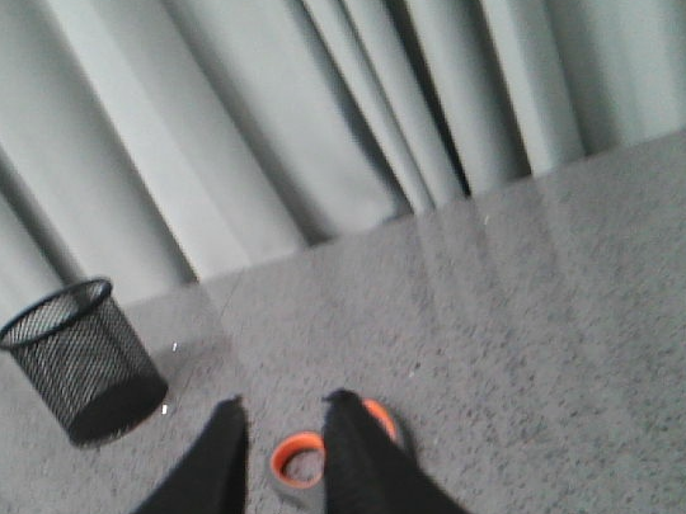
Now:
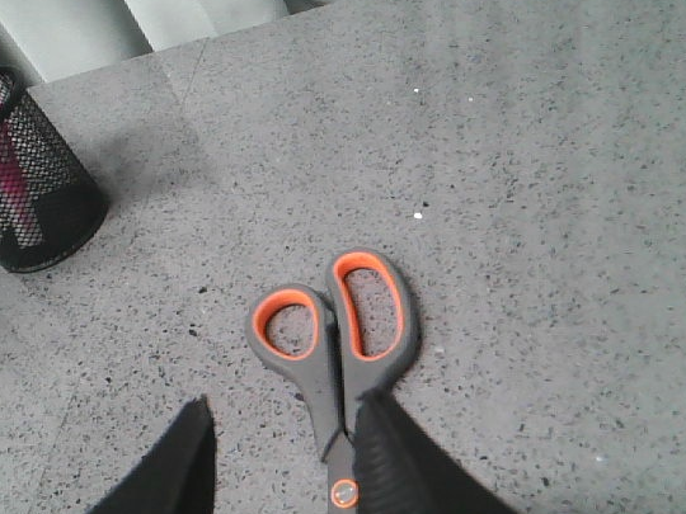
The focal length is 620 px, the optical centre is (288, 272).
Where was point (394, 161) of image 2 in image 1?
[392, 337]
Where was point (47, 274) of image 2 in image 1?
[98, 448]
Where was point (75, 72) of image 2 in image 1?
[135, 299]
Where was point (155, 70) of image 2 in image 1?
[200, 293]
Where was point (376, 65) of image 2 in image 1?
[378, 273]
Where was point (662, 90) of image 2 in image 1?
[602, 272]
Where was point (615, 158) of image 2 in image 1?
[568, 320]
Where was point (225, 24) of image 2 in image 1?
[259, 256]
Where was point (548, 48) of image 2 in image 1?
[512, 252]
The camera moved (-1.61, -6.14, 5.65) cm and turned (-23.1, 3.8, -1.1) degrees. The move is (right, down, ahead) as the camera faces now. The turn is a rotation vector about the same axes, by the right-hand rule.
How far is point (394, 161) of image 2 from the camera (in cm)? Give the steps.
Same point in image 1: (392, 337)
Lens distortion: small
With the camera's turn undone = (392, 337) rotated by (23.1, -3.8, 1.1) degrees = (354, 83)
Shift in y = 83 - 161 = -78 px
Pixels from centre = 83 - 272 = -189 px
Depth = (focal length × move down - pixels from centre × move ahead) / shift = (620 × (-6.14) - (-189) × 5.65) / (-78) = (-3806.8 - (-1067.85)) / (-78) = -2738.95 / (-78) = 35.1 cm
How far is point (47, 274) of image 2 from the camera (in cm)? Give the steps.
Same point in image 1: (98, 448)
Lens distortion: small
With the camera's turn undone = (98, 448) rotated by (23.1, -3.8, 1.1) degrees = (57, 190)
Shift in y = 190 - 274 = -84 px
Pixels from centre = 190 - 272 = -82 px
Depth = (focal length × move down - pixels from centre × move ahead) / shift = (620 × (-6.14) - (-82) × 5.65) / (-84) = (-3806.8 - (-463.3)) / (-84) = -3343.5 / (-84) = 39.8 cm
